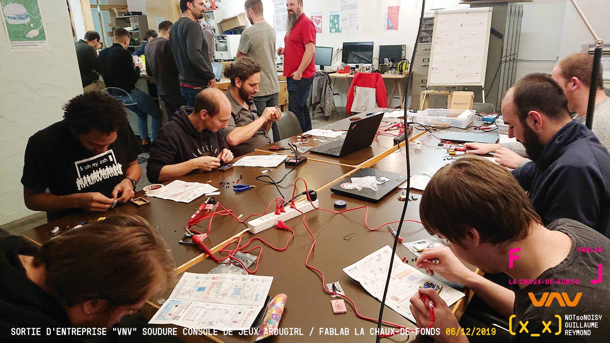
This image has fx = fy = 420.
Could you check which is nearer to the camera, the man in black t-shirt at <82, 158> or the clear plastic bin at <446, 117>?
A: the clear plastic bin B: the man in black t-shirt
Answer: B
The paper manual at <214, 301> — how long is it?
A: 0.4 feet B: 0.7 feet C: 0.2 feet D: 1.1 feet
Answer: D
Tell me the distance from the camera to the laptop at <368, 191>.
A: 10.2 feet B: 18.3 feet C: 3.2 feet D: 5.7 feet
Answer: D
